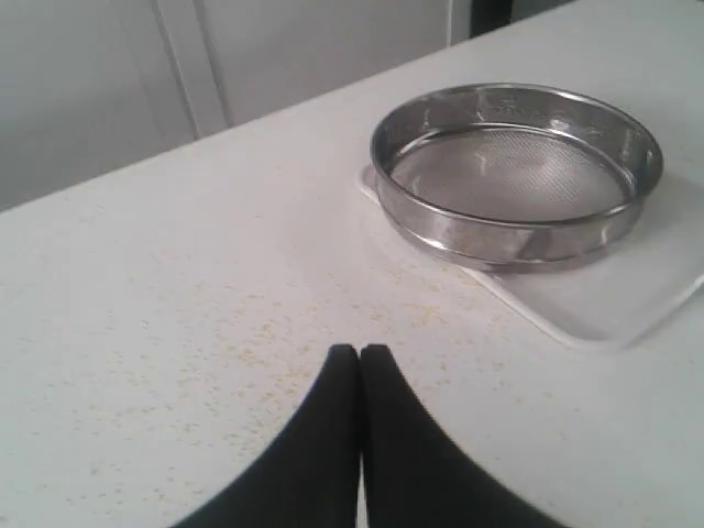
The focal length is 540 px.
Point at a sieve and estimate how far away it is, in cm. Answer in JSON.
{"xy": [517, 178], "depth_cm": 44.8}
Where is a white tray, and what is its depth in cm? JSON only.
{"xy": [602, 305], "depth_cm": 34.1}
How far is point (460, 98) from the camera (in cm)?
48.9
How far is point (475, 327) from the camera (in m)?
0.343
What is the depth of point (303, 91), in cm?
111.0
